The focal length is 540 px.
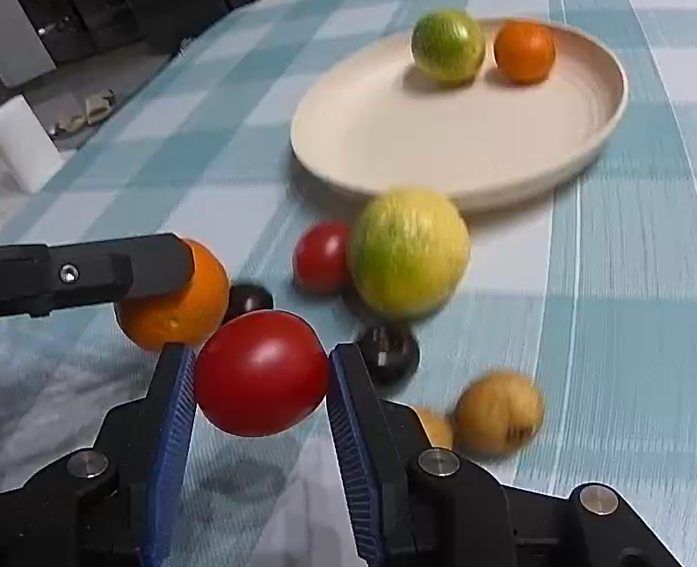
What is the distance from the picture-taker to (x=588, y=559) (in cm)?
6.0

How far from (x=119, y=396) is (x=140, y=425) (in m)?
0.173

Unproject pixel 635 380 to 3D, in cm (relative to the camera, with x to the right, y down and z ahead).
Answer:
(10.7, 3.7, 17.9)

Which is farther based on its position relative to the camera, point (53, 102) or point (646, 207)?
point (53, 102)

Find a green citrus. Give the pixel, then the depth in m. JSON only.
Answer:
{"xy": [447, 47], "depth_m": 0.318}

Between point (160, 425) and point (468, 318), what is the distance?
0.159m

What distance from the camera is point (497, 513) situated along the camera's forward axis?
0.068 meters

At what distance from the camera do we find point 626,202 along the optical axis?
9.36 inches

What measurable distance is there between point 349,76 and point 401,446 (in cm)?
32.6

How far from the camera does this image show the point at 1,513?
0.201 feet

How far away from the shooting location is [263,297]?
0.245 metres

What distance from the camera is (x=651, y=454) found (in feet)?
0.519

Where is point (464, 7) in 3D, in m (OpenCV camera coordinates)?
(0.117, -0.253, 0.453)

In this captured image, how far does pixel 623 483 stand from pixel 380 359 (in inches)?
3.91

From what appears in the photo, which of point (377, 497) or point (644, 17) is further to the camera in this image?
point (644, 17)

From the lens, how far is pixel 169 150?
418 mm

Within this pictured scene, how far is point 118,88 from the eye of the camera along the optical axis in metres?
2.226

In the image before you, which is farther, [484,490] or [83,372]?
[83,372]
